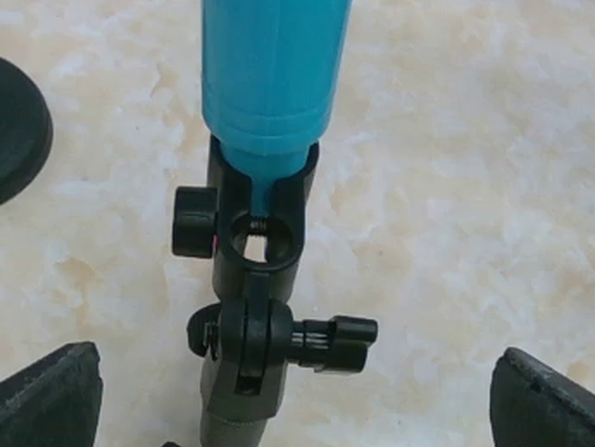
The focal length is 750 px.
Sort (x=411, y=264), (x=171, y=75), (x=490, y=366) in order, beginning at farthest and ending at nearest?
(x=171, y=75) > (x=411, y=264) > (x=490, y=366)

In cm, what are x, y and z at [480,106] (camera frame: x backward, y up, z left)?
(-48.2, 7.4, -11.6)

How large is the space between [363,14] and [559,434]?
439mm

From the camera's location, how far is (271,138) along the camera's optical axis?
0.171 metres

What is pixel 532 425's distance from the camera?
0.120 meters

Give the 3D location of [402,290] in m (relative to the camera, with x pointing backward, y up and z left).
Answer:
(-0.398, -0.036, -0.056)

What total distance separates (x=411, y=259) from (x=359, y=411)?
94 millimetres

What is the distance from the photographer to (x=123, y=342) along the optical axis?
1.176 ft

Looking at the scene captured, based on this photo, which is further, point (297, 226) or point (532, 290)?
point (532, 290)

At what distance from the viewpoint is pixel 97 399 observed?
14.7 cm

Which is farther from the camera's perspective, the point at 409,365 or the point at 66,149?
the point at 66,149

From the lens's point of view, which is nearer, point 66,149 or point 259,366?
point 259,366

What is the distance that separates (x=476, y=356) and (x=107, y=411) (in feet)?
0.612

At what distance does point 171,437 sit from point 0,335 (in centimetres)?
9.6

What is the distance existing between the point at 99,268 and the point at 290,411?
0.122 meters

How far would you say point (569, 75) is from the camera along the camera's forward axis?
511 millimetres

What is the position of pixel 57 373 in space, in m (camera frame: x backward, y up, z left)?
(-0.124, -0.025, 0.041)

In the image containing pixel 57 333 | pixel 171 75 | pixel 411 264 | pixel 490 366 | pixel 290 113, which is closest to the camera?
pixel 290 113

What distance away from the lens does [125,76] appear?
451 mm

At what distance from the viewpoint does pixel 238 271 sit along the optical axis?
0.570 ft

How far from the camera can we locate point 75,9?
0.475 m

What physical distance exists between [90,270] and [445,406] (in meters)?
0.191

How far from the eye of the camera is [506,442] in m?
0.135
